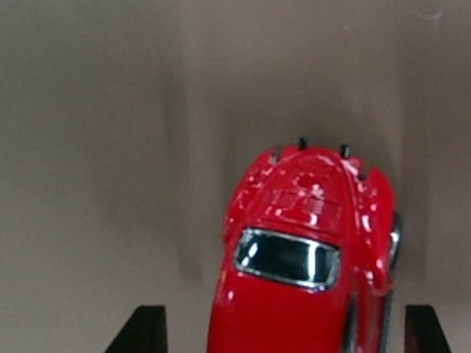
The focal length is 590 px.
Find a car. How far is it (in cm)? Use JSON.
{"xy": [311, 234], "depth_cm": 13.0}
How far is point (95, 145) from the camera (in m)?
0.188
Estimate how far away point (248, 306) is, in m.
0.130
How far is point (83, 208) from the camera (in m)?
0.196
